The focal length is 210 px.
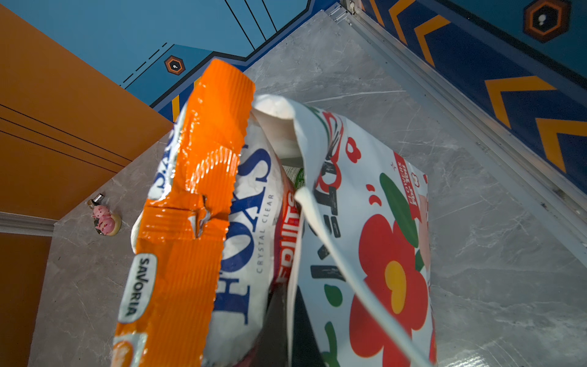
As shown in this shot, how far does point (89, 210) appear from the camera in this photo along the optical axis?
2.214 ft

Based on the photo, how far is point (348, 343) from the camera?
10.5cm

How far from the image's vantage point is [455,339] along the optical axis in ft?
0.790

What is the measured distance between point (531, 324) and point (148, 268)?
1.197 feet

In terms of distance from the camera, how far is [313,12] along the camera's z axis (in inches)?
21.37

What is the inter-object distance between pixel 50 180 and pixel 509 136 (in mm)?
1115

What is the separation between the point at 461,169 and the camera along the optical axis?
11.52 inches

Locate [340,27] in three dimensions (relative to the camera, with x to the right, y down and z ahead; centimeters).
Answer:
(12.5, -32.7, 48.0)

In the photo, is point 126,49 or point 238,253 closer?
point 238,253

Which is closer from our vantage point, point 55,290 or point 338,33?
point 338,33

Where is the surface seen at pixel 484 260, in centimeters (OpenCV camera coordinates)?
(24.3, 9.5, 25.3)

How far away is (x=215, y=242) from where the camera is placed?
7.8 centimetres

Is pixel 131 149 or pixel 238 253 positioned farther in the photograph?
pixel 131 149

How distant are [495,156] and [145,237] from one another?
43.6 cm

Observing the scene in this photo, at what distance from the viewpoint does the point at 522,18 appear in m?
0.236

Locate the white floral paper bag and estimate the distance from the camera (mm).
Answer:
[390, 190], 171 mm

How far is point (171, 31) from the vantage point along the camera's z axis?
0.468 metres

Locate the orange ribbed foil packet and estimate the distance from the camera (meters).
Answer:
[196,190], 0.079 meters
